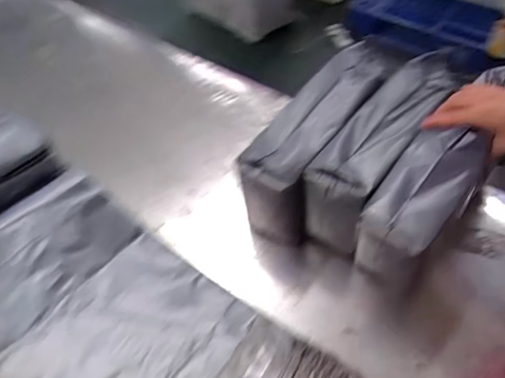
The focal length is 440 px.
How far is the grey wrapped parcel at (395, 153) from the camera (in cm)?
66.0
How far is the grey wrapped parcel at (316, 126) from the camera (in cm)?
69.8
